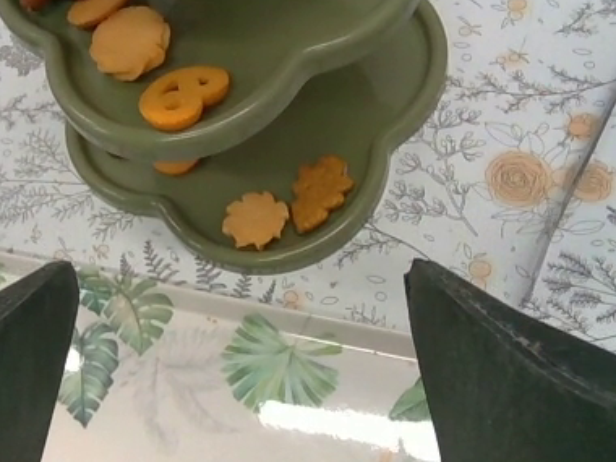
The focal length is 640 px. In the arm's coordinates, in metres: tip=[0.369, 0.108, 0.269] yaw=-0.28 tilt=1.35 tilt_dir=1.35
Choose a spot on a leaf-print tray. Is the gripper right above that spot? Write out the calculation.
Leaf-print tray: at (234, 436)
Where the gripper would land: (346, 416)
Offset right in the image ≈ -0.066 m
Offset up in the image ≈ -0.011 m
Image right, in the arm's axes = (cos(yaw), sin(yaw)) = (cos(-0.28), sin(-0.28)) = (0.961, -0.276)
Image up, in the arm's axes = (-sin(yaw), cos(yaw)) = (0.276, 0.961)
Move = offset right * image right + offset up * image up = -0.066 * (0.961, -0.276) + (-0.011) * (0.276, 0.961) = (-0.066, 0.008) m
Goal = tip + move = (0.369, 0.108) + (-0.066, 0.008) = (0.303, 0.116) m
Distance to move = sqrt((-0.066)^2 + 0.008^2) = 0.066 m
Lined up (within 0.02 m)? 0.066 >= 0.02, so no
